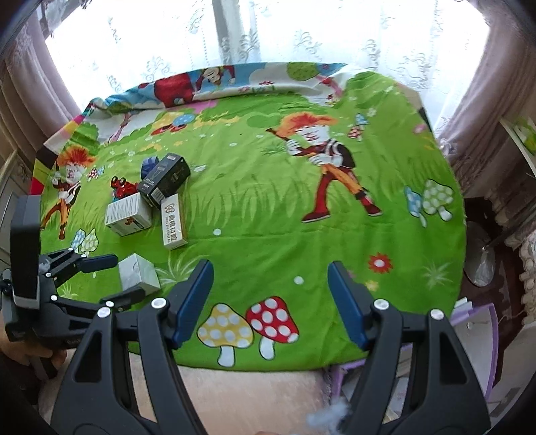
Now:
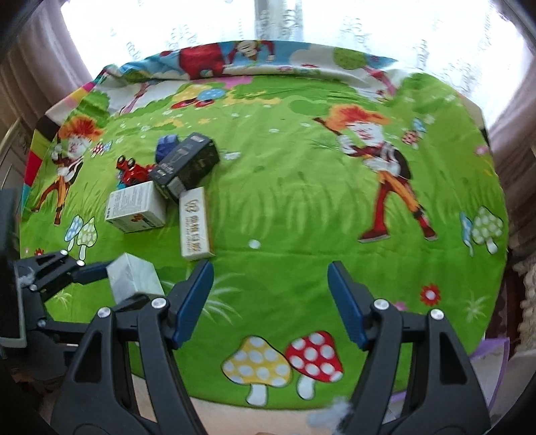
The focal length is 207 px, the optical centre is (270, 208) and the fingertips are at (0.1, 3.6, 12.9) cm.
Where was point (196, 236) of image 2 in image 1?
[173, 229]
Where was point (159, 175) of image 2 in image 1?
[144, 187]
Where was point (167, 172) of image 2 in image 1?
[150, 185]
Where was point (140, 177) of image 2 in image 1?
[130, 192]
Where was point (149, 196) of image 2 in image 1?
[138, 203]
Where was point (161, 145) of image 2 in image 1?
[146, 166]
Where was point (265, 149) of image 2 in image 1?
[226, 160]
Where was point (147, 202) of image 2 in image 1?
[136, 208]
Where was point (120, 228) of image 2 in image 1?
[117, 232]
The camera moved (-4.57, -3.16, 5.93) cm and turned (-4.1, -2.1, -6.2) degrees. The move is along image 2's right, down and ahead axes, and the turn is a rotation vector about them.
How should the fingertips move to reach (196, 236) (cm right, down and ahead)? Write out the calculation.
In image 1: (173, 229)
Lens distortion: small
Corrected for the turn = (173, 229) rotated by (4.1, 2.1, 6.2) degrees = (181, 204)
Disparity in y = 204 − 236 = -32 px
Pixels from centre = 204 − 208 = -4 px
Depth = (focal length × move down − pixels from centre × move ahead) ÷ disparity = (207 × (-3.16) − (-4) × 5.93) ÷ (-32) = (-654.12 − (-23.72)) ÷ (-32) = -630.4 ÷ (-32) = 19.7 cm
Right of the camera ≈ -7.4 cm
Down from the camera ≈ 2.8 cm
From the fingertips = (right, down, depth) − fingertips = (-7.4, 2.8, 19.7) − (0.1, 3.6, 12.9) = (-7.5, -0.8, 6.8) cm
Would the fingertips close on that exact spot? no
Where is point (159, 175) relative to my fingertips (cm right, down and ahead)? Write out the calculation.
In image 1: (144, 187)
Lens distortion: too large to triangulate
Depth ≈ 20.7 cm
Right of the camera ≈ -12.6 cm
Down from the camera ≈ -3.8 cm
From the fingertips = (right, down, depth) − fingertips = (-12.6, -3.8, 20.7) − (0.1, 3.6, 12.9) = (-12.7, -7.4, 7.8) cm
Would the fingertips close on that exact spot? no
